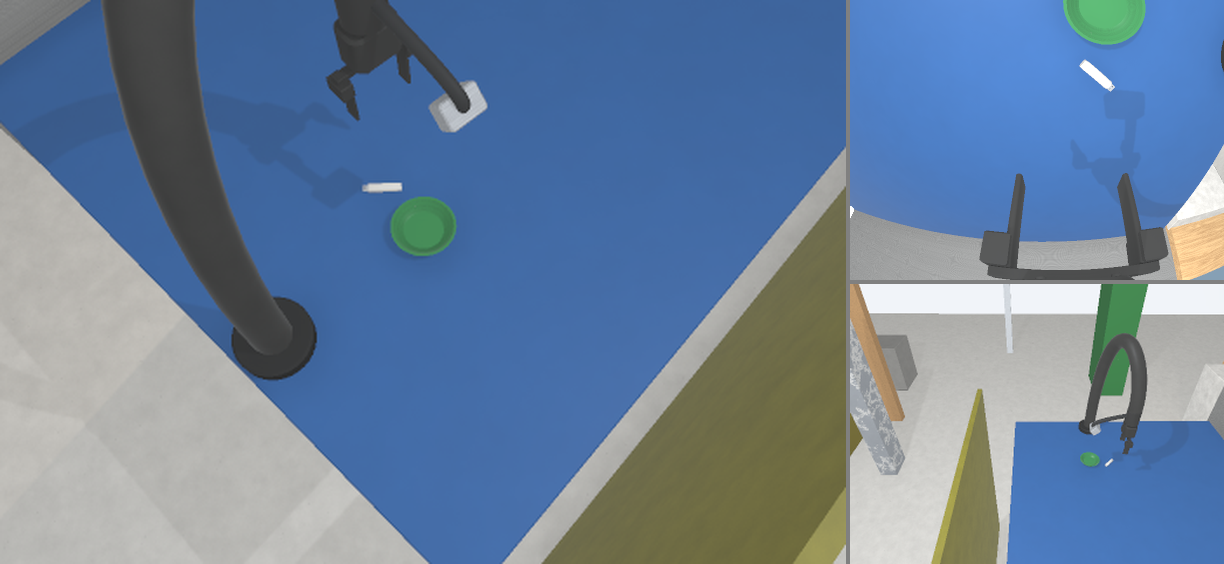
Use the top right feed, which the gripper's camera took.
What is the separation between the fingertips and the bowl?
0.160 metres
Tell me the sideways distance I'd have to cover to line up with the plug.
0.031 metres right
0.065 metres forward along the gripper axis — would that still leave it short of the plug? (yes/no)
yes
